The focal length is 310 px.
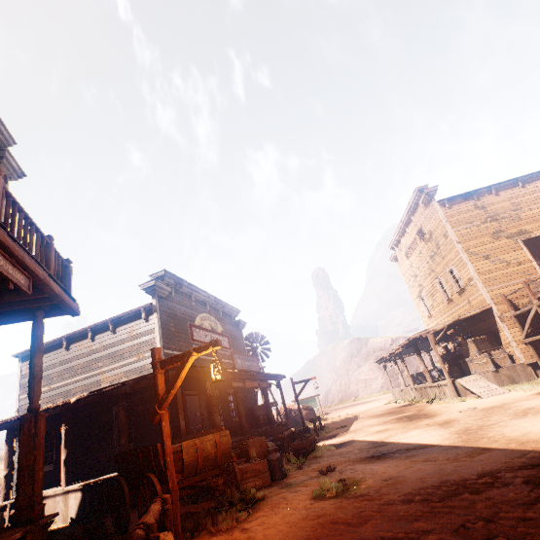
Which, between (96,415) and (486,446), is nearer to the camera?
(486,446)

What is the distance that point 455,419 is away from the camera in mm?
10493

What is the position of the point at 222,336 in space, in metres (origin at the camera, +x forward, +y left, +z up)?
(19.15, 2.97, -4.16)

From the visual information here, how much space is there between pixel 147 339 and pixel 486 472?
12.0 metres

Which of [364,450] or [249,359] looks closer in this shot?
[364,450]

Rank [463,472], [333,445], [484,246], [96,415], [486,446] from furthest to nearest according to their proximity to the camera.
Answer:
[484,246], [96,415], [333,445], [486,446], [463,472]

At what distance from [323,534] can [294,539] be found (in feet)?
1.44

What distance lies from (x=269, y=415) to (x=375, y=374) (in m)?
46.8

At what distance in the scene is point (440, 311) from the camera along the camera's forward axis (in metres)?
23.3

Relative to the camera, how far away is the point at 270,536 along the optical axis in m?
4.55

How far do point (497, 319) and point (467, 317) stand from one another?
1.51 meters

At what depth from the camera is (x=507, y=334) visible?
1655 centimetres

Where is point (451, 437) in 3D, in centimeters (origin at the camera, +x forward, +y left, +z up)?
(809, -475, -440)

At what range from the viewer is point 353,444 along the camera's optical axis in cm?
1089

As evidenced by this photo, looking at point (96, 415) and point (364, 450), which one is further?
point (96, 415)

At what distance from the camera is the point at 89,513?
946cm

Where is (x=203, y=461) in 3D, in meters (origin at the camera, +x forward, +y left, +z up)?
(6.08, 1.33, -3.85)

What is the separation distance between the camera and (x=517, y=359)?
16324mm

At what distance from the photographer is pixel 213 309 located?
63.4ft

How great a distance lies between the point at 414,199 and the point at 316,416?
15865 mm

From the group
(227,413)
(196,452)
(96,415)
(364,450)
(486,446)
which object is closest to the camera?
(196,452)

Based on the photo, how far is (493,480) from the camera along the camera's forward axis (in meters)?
4.60

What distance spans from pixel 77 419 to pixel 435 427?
1397 cm
